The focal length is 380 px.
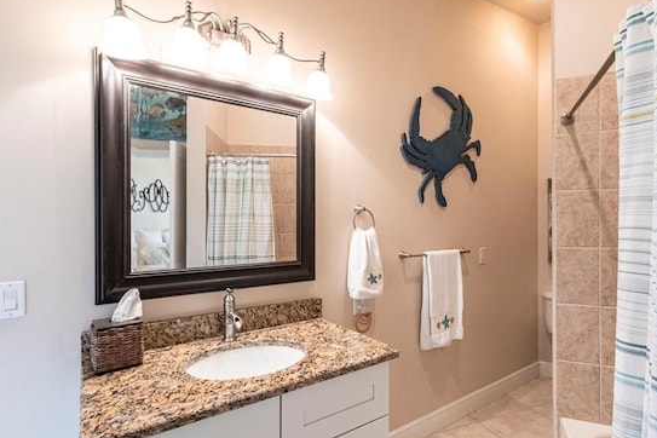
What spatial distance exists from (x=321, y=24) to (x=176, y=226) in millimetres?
1221

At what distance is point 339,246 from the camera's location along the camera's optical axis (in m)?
1.96

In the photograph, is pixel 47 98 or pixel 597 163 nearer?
pixel 47 98

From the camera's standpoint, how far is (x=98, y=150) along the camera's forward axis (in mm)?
1360

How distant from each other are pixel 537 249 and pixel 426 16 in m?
2.00

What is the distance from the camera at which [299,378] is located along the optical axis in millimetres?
1160

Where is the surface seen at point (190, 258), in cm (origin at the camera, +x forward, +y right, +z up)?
(154, -55, -16)

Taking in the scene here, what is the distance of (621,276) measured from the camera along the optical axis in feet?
2.56

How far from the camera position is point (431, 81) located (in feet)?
7.67

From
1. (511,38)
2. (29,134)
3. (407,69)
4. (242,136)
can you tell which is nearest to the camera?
(29,134)

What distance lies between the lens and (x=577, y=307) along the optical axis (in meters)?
1.74

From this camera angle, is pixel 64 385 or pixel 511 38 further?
pixel 511 38

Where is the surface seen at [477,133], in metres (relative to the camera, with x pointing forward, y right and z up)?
(2.57, 1.03, 0.59)

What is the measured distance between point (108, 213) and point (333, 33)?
53.6 inches

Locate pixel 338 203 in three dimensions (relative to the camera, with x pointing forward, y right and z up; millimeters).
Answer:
(1955, 53, 78)

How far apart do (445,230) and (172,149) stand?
5.52 ft

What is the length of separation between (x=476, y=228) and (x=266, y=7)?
1859 millimetres

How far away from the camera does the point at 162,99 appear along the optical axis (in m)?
1.48

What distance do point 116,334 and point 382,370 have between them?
0.91 m

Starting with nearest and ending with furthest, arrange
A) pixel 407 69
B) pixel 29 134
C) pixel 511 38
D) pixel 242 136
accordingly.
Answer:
pixel 29 134
pixel 242 136
pixel 407 69
pixel 511 38

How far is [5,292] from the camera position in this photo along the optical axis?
1.24 meters

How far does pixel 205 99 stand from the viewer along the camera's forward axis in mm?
1573

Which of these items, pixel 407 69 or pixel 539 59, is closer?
pixel 407 69
